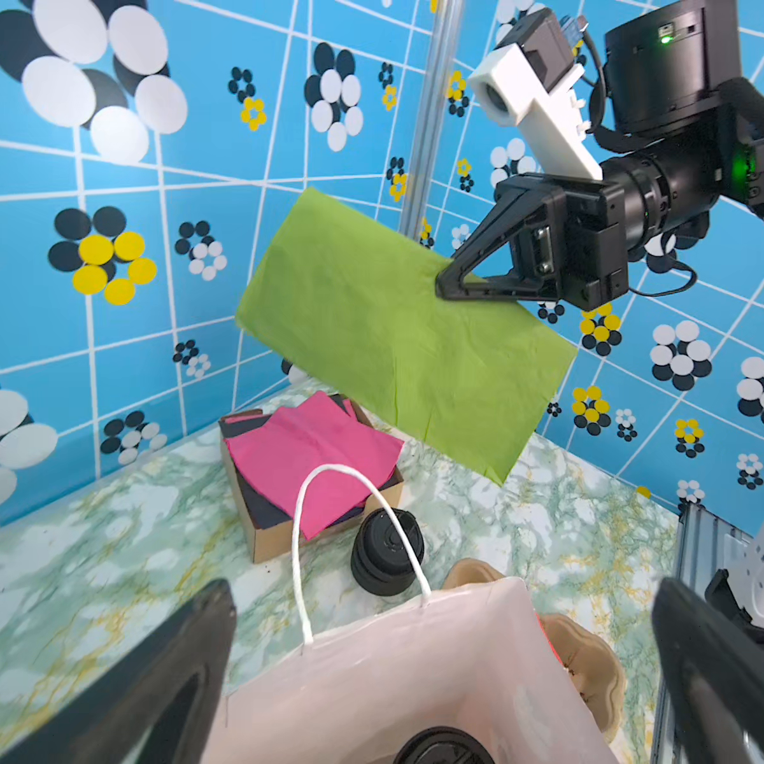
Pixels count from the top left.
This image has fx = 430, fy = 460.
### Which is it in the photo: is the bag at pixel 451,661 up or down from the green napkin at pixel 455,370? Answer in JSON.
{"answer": "down"}

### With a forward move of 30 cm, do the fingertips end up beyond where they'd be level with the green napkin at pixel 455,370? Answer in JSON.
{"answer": true}

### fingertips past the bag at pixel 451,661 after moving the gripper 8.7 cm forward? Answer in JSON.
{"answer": false}

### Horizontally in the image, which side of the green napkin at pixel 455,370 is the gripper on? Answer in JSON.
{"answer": "left"}

